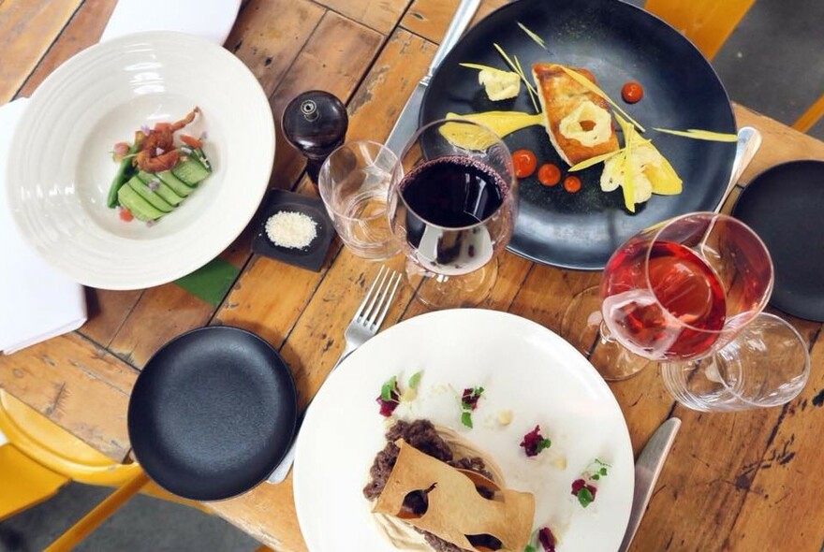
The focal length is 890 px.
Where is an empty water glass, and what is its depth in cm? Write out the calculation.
Pixel: (743, 370)
Edge pixels: (670, 393), (805, 350)
Span in the image = sqrt((805 - 670)**2 + (393 - 350)**2) = 142 px
True span ~ 11.7 cm
Distance from the camera = focal length * true span / span in the image = 890 * 11.7 / 142 = 73.3 cm
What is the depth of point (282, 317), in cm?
77.0
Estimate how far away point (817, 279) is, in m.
0.734
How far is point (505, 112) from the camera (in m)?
0.763
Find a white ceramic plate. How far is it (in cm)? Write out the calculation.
Pixel: (111, 117)
Edge pixels: (27, 240), (250, 72)
Span in the image = sqrt((250 - 27)**2 + (240 - 72)**2) = 279 px
True span ~ 24.0 cm
Distance from the camera = focal length * true span / span in the image = 890 * 24.0 / 279 = 76.6 cm
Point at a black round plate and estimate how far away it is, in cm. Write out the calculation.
Pixel: (213, 413)
Edge pixels: (164, 487), (259, 338)
Span in the image = sqrt((259 - 164)**2 + (487 - 338)**2) = 177 px
True span ~ 14.8 cm
Distance from the camera = focal length * true span / span in the image = 890 * 14.8 / 177 = 74.4 cm
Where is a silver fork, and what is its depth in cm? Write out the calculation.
Pixel: (352, 340)
Edge pixels: (272, 482), (393, 270)
Span in the image = sqrt((393 - 272)**2 + (482 - 270)**2) = 244 px
True span ~ 20.7 cm
Distance from the camera = focal length * true span / span in the image = 890 * 20.7 / 244 = 75.5 cm
